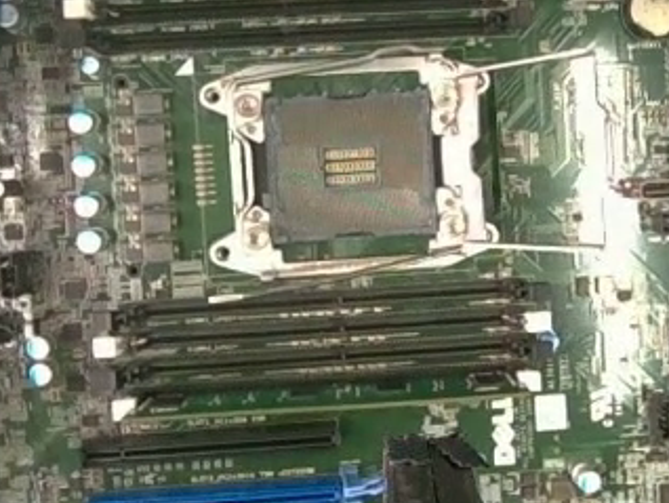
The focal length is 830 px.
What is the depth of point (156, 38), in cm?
28.8
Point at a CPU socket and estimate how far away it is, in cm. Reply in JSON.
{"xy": [354, 175], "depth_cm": 29.5}
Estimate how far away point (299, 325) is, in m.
0.29
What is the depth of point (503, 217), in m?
0.30
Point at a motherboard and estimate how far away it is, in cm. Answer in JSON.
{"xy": [251, 198], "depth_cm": 29.1}
